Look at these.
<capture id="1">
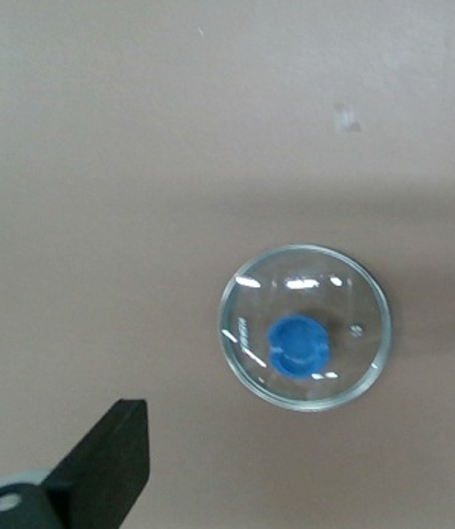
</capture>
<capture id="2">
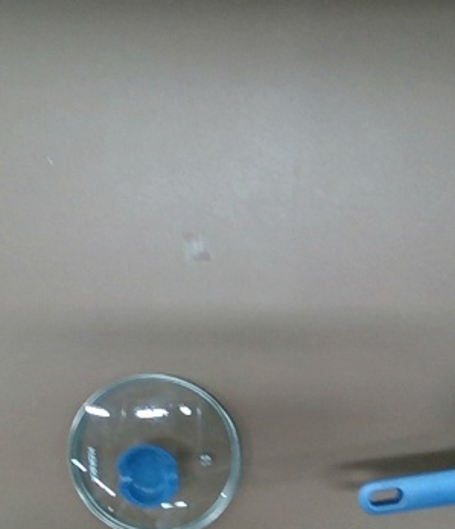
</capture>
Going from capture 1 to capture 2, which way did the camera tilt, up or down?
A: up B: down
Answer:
A
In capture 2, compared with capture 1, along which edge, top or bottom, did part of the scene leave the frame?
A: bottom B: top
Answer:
A
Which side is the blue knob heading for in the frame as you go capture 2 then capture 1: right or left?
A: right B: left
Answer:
A
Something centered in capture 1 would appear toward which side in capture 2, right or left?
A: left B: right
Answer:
A
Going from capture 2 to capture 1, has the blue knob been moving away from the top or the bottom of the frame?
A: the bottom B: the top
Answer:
A
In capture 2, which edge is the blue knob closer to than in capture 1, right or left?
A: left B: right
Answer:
A
